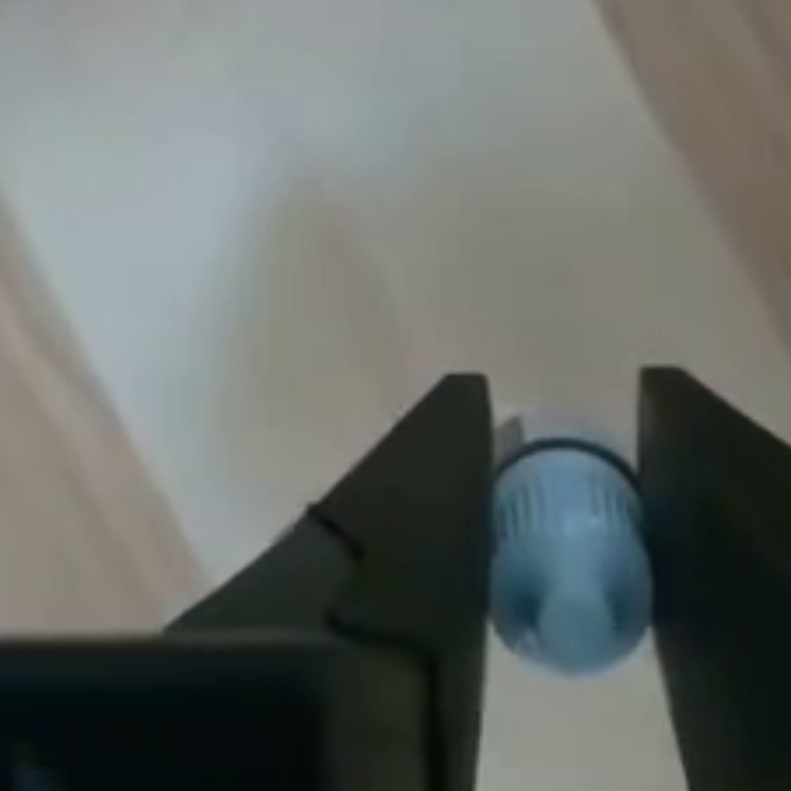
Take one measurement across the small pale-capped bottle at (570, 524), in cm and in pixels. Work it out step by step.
Real size ~ 2.0 cm
Endpoints: (570, 435), (570, 673)
Size in pixels = 673 - 435 = 238 px
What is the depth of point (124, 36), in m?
0.161
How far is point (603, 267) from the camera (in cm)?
15.7
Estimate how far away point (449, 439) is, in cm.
8.9
